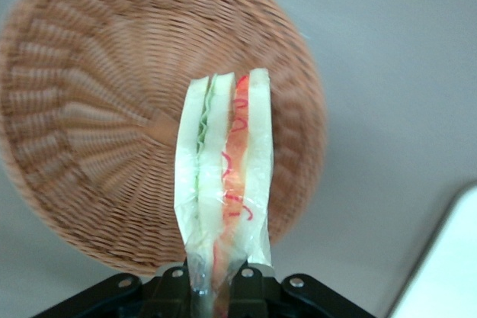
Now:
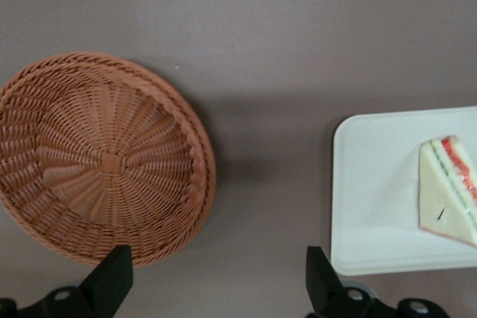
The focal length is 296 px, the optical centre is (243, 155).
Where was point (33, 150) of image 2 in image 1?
[66, 71]
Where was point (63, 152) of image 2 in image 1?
[105, 90]
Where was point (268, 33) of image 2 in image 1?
[442, 40]
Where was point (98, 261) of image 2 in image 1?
[95, 251]
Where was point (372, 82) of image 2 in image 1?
out of view
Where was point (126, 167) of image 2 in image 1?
hidden
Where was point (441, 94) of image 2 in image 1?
out of view
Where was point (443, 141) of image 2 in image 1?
out of view
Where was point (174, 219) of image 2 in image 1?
hidden
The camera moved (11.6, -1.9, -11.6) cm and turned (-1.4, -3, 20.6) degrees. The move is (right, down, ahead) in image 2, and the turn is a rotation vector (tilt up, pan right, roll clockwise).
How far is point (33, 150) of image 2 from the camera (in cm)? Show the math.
Match in image 1: (66, 71)
Lens distortion: small
With the camera's turn undone = (66, 71) rotated by (1.4, 3, -20.6) degrees = (67, 129)
Disparity in x = 67 - 33 = 34 px
Pixels from centre = 67 - 243 = -176 px
Depth = (focal length × move right - pixels from centre × move ahead) / disparity = (296 × 11.6 - (-176) × (-11.6)) / 34 = (3433.6 - 2041.6) / 34 = 1392 / 34 = 40.9 cm
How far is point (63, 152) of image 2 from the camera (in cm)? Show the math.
Match in image 1: (105, 90)
Lens distortion: small
With the camera's turn undone = (105, 90) rotated by (1.4, 3, -20.6) degrees = (108, 133)
Disparity in x = 108 - 63 = 45 px
Pixels from centre = 108 - 243 = -135 px
Depth = (focal length × move right - pixels from centre × move ahead) / disparity = (296 × 11.6 - (-135) × (-11.6)) / 45 = (3433.6 - 1566) / 45 = 1867.6 / 45 = 41.5 cm
